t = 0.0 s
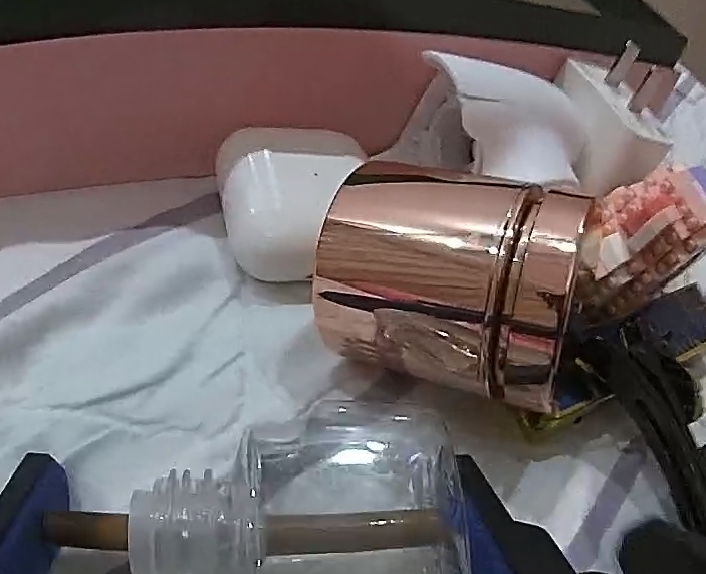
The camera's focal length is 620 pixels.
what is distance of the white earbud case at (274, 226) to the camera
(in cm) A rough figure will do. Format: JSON {"estimate_cm": 14}
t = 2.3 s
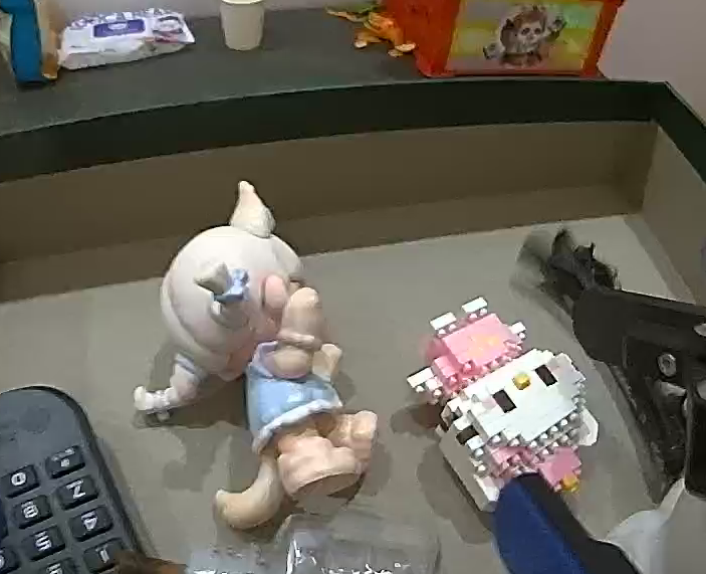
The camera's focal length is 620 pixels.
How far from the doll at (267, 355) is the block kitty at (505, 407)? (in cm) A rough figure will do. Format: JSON {"estimate_cm": 6}
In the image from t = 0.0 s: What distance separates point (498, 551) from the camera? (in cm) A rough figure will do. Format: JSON {"estimate_cm": 9}
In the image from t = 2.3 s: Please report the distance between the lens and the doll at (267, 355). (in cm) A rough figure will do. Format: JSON {"estimate_cm": 14}
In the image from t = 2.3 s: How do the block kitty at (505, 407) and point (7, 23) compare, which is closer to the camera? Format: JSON {"estimate": "block kitty at (505, 407)"}
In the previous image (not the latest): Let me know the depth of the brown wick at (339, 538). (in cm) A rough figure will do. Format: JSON {"estimate_cm": 10}
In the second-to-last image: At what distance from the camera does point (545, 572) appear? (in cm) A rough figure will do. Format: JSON {"estimate_cm": 8}
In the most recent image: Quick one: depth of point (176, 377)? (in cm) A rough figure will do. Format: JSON {"estimate_cm": 16}
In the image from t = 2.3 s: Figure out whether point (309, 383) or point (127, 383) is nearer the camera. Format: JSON {"estimate": "point (309, 383)"}
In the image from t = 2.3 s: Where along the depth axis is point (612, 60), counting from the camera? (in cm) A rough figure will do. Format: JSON {"estimate_cm": 126}
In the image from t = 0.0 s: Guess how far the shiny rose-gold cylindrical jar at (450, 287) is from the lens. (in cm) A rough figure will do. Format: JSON {"estimate_cm": 12}
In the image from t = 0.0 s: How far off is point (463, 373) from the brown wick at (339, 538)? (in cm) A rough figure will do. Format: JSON {"estimate_cm": 4}
